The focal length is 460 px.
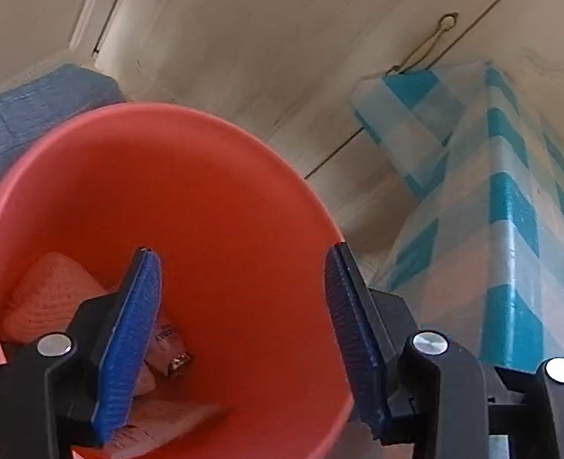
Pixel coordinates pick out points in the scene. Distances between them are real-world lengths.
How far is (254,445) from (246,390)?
0.245ft

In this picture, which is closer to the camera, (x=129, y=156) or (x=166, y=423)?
(x=129, y=156)

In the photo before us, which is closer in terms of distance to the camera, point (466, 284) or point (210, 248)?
point (466, 284)

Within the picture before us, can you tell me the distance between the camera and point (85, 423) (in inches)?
2.74

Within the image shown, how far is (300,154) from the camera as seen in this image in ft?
2.31

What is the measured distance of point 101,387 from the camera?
77 millimetres

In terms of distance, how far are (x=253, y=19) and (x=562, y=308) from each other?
1.703ft

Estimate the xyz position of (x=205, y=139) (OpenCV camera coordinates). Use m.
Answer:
(-0.046, -0.054, 0.271)

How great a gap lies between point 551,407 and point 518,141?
373 mm

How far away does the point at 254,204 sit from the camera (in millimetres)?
300

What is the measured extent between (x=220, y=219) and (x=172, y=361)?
0.503 ft

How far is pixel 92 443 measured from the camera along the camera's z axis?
0.07 metres

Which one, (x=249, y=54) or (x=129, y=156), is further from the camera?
(x=249, y=54)

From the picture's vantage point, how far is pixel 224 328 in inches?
14.56

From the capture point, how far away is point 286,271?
30.9 cm

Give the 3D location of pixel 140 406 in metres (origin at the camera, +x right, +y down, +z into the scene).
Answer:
(-0.107, 0.143, 0.330)

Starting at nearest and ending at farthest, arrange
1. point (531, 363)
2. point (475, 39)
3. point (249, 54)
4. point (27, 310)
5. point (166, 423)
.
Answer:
1. point (531, 363)
2. point (166, 423)
3. point (27, 310)
4. point (475, 39)
5. point (249, 54)

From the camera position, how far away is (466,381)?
74mm

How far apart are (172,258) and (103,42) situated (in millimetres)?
526

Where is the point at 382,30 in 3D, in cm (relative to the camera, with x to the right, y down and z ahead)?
(13.1, -24.6, 52.8)

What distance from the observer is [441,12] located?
0.48 metres

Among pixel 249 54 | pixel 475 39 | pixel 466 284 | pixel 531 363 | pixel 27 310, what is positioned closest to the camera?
pixel 531 363

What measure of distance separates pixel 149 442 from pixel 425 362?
0.816 ft
